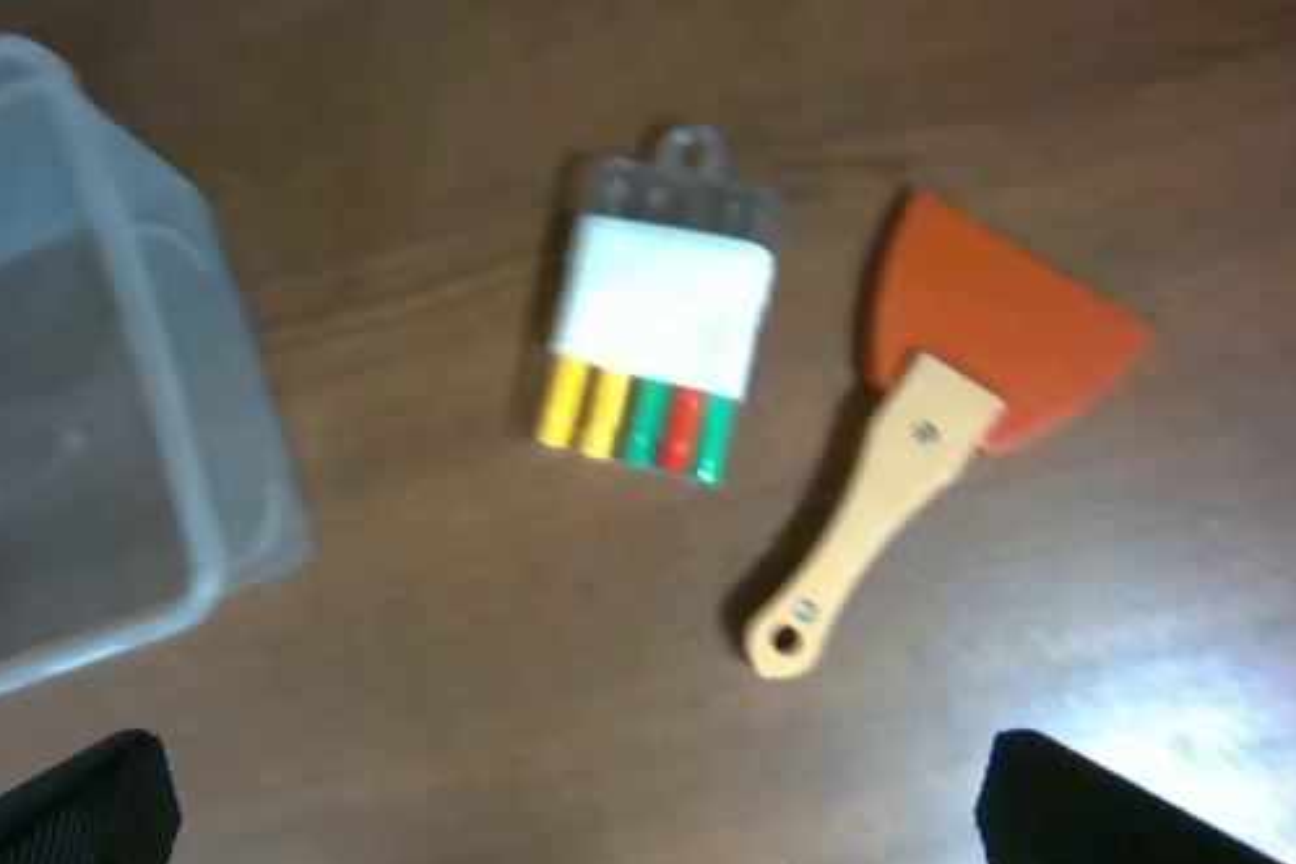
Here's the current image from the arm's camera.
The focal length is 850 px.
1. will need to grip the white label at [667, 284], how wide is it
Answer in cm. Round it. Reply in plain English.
To grasp the white label at [667, 284], the gripper must open about 7 centimetres.
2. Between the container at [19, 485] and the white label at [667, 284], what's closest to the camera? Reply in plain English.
Of the container at [19, 485] and the white label at [667, 284], the lower depth value goes to the white label.
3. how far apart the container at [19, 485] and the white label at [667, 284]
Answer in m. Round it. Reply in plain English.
The actual distance between the container at [19, 485] and the white label at [667, 284] is close to 0.28 metres.
